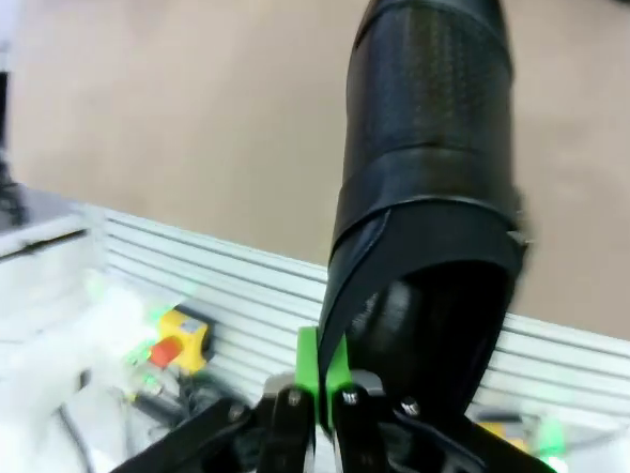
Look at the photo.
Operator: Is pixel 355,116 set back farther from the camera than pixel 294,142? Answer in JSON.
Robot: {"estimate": false}
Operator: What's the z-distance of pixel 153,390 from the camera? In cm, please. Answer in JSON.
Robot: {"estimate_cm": 68.6}
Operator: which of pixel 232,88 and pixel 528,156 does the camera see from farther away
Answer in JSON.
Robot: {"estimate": "pixel 232,88"}
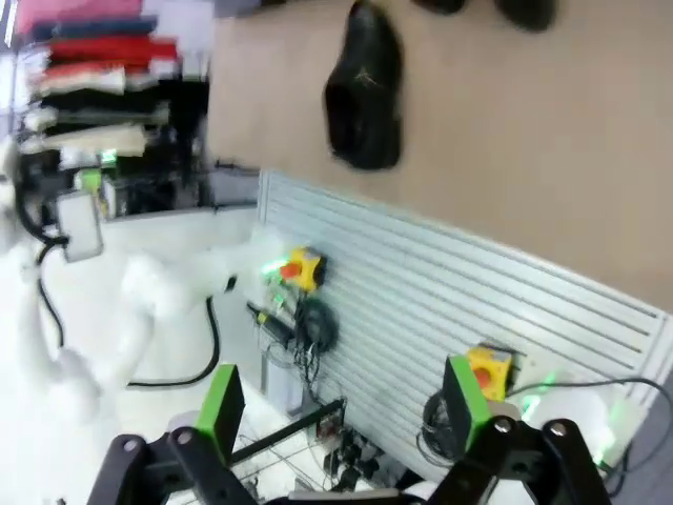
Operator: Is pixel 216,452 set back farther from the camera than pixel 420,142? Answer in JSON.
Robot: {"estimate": false}
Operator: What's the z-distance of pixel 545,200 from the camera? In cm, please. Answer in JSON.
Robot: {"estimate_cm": 40.5}
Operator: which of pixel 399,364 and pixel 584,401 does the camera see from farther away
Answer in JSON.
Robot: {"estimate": "pixel 399,364"}
